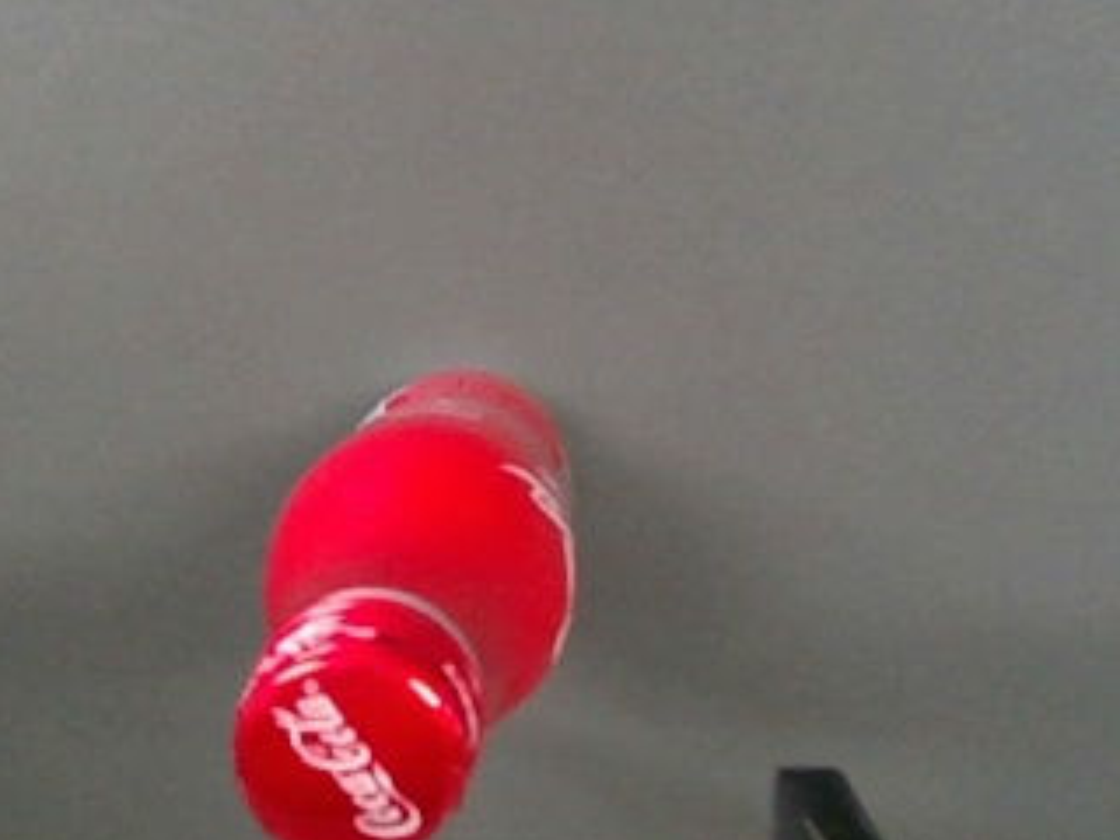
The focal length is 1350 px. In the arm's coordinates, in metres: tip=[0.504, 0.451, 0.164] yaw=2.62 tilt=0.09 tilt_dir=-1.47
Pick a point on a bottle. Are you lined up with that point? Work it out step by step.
Bottle: pixel (418, 554)
Spot straight below the gripper: (362, 793)
Error right in the image ≈ 0.004 m
Error up in the image ≈ 0.021 m
Image right, in the arm's axes = (cos(yaw), sin(yaw)) = (cos(2.62), sin(2.62)) = (-0.867, 0.498)
Image up, in the arm's axes = (-sin(yaw), cos(yaw)) = (-0.498, -0.867)
Move = error right × image right + error up × image up = 0.004 × (-0.867, 0.498) + 0.021 × (-0.498, -0.867) = (-0.014, -0.016) m
New position = tip + move = (0.504, 0.451) + (-0.014, -0.016) = (0.490, 0.435) m
Length of the move = √((-0.014)² + (-0.016)²) = 0.021 m
Lined up (within 0.02 m)? 0.021 ≥ 0.02, so no
